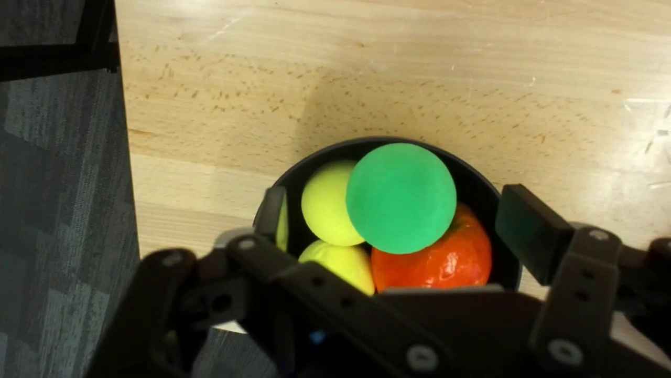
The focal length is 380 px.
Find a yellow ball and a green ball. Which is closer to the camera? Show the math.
Yellow ball: pixel (322, 201), depth ≈ 23.4 cm
Green ball: pixel (401, 190), depth ≈ 19.0 cm
Compare the depths: 19.0 < 23.4
Answer: green ball
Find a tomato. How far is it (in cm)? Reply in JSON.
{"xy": [451, 264], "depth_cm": 21.8}
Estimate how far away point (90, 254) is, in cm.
132.2
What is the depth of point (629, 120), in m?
0.249
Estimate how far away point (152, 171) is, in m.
0.327
